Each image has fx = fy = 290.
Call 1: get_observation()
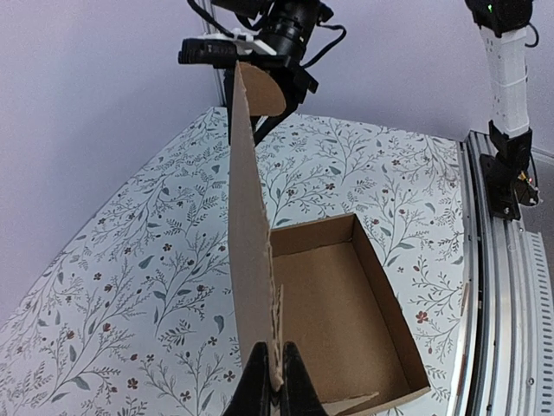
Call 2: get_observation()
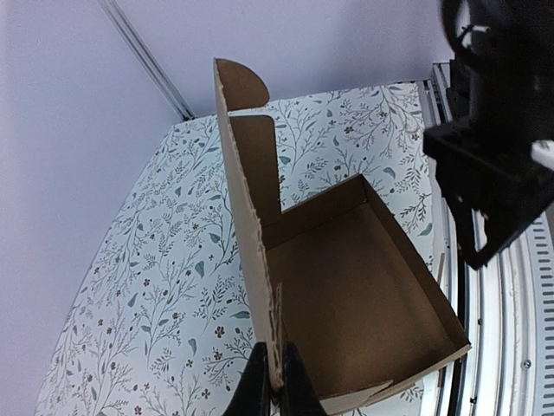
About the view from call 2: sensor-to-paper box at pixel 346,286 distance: 35.5 cm.
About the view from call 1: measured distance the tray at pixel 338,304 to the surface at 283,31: 34.1 cm.
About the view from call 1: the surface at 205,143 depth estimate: 71.4 cm.
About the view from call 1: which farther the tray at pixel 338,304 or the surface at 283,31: The tray at pixel 338,304.
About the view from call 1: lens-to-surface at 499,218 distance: 44.0 cm.
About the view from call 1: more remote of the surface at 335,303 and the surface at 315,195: The surface at 315,195.
